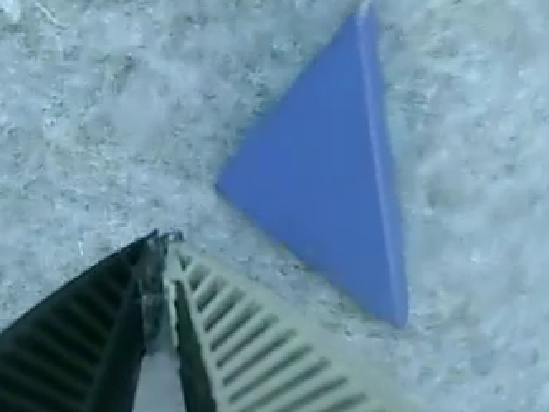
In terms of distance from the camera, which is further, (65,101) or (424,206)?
(424,206)

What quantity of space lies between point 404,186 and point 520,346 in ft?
0.193

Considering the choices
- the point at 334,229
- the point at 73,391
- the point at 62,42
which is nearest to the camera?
the point at 73,391

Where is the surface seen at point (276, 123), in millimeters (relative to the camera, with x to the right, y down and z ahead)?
(1, -16, 148)

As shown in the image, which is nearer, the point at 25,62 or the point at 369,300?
the point at 25,62

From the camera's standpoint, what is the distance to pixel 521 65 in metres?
0.146

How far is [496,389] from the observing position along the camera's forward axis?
0.660ft

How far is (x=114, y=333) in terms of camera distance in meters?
0.107

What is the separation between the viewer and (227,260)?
0.557 feet

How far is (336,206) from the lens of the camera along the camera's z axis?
0.516 feet

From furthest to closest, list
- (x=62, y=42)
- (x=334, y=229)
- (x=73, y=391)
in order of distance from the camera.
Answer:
(x=334, y=229) > (x=62, y=42) > (x=73, y=391)

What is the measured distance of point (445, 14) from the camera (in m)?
0.138

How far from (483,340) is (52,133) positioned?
11.4 centimetres

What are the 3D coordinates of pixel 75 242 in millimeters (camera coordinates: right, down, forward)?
(-44, 8, 163)

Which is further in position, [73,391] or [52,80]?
[52,80]

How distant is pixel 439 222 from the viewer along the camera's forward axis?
167mm

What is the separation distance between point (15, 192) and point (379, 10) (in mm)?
82

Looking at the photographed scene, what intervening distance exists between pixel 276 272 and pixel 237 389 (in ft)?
0.254

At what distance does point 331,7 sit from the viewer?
135 millimetres

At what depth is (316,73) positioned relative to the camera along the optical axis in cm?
14.2

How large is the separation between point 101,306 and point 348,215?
64 millimetres

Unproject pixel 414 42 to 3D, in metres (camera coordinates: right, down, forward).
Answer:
(0.026, -0.031, 0.141)

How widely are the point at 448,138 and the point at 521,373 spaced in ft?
0.246
